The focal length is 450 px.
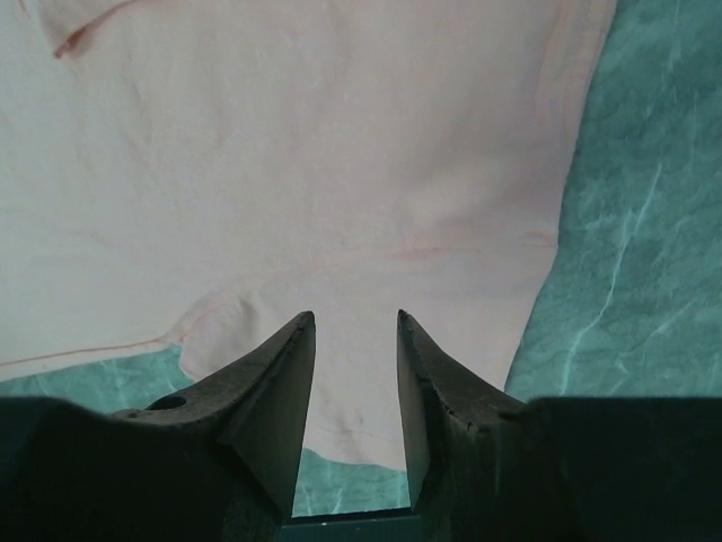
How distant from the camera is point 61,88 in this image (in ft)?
0.742

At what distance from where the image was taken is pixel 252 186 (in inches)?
9.02

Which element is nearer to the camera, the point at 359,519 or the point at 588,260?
the point at 588,260

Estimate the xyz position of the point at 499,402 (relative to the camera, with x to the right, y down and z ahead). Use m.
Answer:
(0.022, 0.023, 0.077)

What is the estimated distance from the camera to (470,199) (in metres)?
0.209

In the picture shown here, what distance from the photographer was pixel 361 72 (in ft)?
0.638

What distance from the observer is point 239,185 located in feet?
0.755

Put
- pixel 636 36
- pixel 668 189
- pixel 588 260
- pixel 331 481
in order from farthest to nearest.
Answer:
pixel 331 481, pixel 588 260, pixel 668 189, pixel 636 36

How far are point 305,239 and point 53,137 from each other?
15.0 cm

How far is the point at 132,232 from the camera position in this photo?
0.257 meters

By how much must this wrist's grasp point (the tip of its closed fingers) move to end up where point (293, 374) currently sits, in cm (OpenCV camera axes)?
(-1.4, 0.8, -3.6)

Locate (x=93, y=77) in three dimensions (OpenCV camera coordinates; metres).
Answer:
(-0.139, -0.096, 0.220)

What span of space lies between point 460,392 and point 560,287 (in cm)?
15.8

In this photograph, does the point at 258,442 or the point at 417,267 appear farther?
the point at 417,267

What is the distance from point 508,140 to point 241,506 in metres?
0.175

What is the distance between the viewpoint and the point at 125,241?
10.28 inches

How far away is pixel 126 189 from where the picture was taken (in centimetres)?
24.5

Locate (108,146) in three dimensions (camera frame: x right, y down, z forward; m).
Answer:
(-0.140, -0.066, 0.236)

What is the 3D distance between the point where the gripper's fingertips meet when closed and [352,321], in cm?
10.5

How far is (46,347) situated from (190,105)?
224 mm

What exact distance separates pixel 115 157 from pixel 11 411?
24.3cm

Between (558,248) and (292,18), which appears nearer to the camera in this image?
(292,18)

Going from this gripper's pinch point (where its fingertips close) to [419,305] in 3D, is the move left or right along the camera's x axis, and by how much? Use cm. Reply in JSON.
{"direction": "right", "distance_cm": 3.2}

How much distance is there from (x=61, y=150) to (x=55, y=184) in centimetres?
2.3

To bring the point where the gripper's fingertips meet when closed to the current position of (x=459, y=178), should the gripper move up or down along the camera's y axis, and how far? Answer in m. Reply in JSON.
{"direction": "up", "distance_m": 0.060}

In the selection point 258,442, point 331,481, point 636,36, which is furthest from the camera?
point 331,481

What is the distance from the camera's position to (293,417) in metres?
0.114
